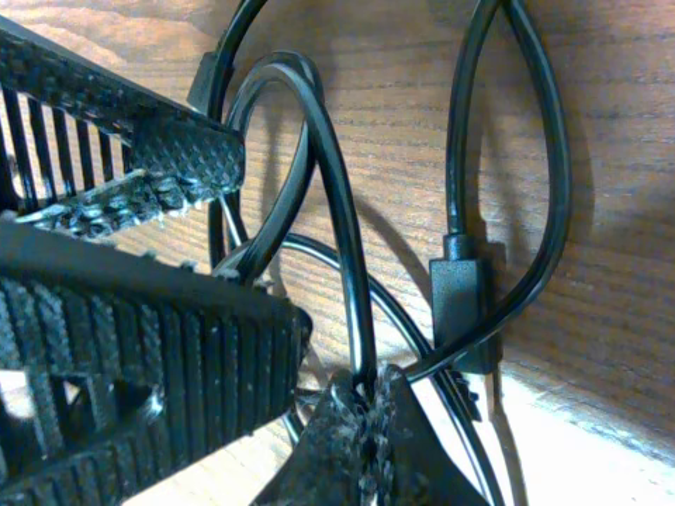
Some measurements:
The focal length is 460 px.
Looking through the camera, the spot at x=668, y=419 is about 86 millimeters away.
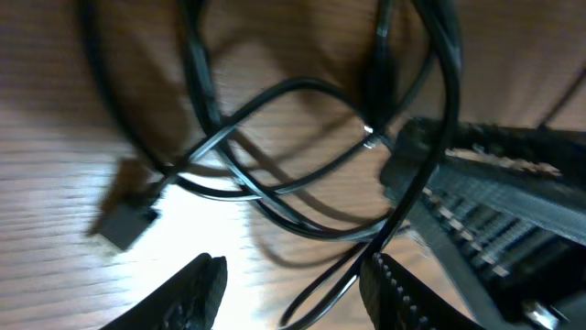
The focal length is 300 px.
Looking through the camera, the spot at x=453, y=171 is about 91 millimeters away.
